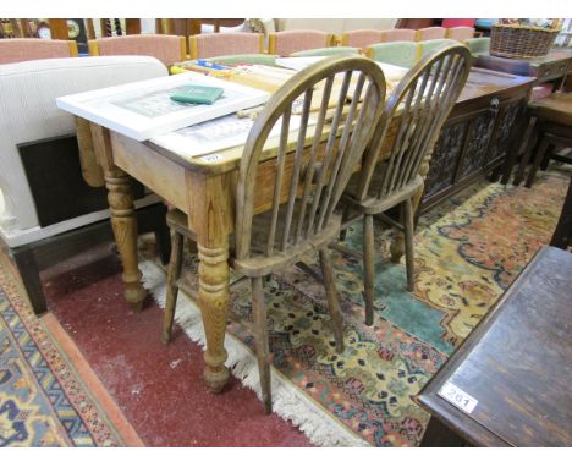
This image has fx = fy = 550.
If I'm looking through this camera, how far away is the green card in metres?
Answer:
1.44
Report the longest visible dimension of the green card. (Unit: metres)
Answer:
0.13
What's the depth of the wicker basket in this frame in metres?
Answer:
3.02
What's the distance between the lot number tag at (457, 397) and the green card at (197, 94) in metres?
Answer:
0.96
